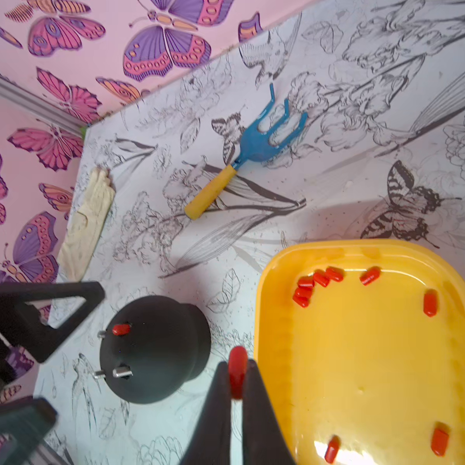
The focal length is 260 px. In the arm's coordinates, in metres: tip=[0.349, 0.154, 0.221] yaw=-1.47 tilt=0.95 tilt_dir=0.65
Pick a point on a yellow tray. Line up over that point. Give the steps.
Yellow tray: at (372, 363)
Where the gripper would land: (361, 340)
Offset right in the image ~ 0.007 m
Offset up in the image ~ -0.019 m
Image right, in the arm's axes = (cos(yaw), sin(yaw)) = (cos(-1.47), sin(-1.47)) = (0.101, -0.995)
Image up, in the arm's axes = (-sin(yaw), cos(yaw)) = (0.995, 0.101)
Move = offset right * image right + offset up * image up = 0.007 * (0.101, -0.995) + (-0.019) * (0.995, 0.101) = (-0.018, -0.009) m
Goal = tip + move = (0.349, 0.154) + (-0.018, -0.009) = (0.331, 0.145) m
Distance to move = sqrt((-0.018)**2 + (-0.009)**2) = 0.02012 m
Lined up before the move (within 0.02 m)? 0.02012 >= 0.02, so no
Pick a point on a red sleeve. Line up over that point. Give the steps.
Red sleeve: at (121, 329)
Where the gripper would land: (361, 340)
Offset right in the image ~ -0.220 m
Offset up in the image ~ 0.004 m
Image right, in the arm's axes = (cos(yaw), sin(yaw)) = (cos(-1.47), sin(-1.47)) = (0.101, -0.995)
Image up, in the arm's axes = (-sin(yaw), cos(yaw)) = (0.995, 0.101)
Move = offset right * image right + offset up * image up = -0.220 * (0.101, -0.995) + 0.004 * (0.995, 0.101) = (-0.018, 0.219) m
Goal = tip + move = (0.349, 0.154) + (-0.018, 0.219) = (0.331, 0.373) m
Distance to move = sqrt((-0.018)**2 + 0.219**2) = 0.220 m
Lined up before the move (within 0.02 m)? 0.220 >= 0.02, so no
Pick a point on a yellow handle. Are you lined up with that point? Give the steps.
Yellow handle: at (211, 192)
Where the gripper would land: (361, 340)
Offset right in the image ~ -0.180 m
Offset up in the image ~ 0.184 m
Image right, in the arm's axes = (cos(yaw), sin(yaw)) = (cos(-1.47), sin(-1.47)) = (0.101, -0.995)
Image up, in the arm's axes = (-sin(yaw), cos(yaw)) = (0.995, 0.101)
Move = offset right * image right + offset up * image up = -0.180 * (0.101, -0.995) + 0.184 * (0.995, 0.101) = (0.165, 0.198) m
Goal = tip + move = (0.349, 0.154) + (0.165, 0.198) = (0.514, 0.352) m
Distance to move = sqrt(0.165**2 + 0.198**2) = 0.258 m
Lined up (within 0.02 m)? 0.258 >= 0.02, so no
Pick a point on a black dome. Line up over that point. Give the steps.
Black dome: at (151, 350)
Where the gripper would land: (361, 340)
Offset right in the image ~ -0.195 m
Offset up in the image ~ -0.016 m
Image right, in the arm's axes = (cos(yaw), sin(yaw)) = (cos(-1.47), sin(-1.47)) = (0.101, -0.995)
Image up, in the arm's axes = (-sin(yaw), cos(yaw)) = (0.995, 0.101)
Move = offset right * image right + offset up * image up = -0.195 * (0.101, -0.995) + (-0.016) * (0.995, 0.101) = (-0.036, 0.192) m
Goal = tip + move = (0.349, 0.154) + (-0.036, 0.192) = (0.313, 0.346) m
Distance to move = sqrt((-0.036)**2 + 0.192**2) = 0.195 m
Lined up before the move (within 0.02 m)? 0.195 >= 0.02, so no
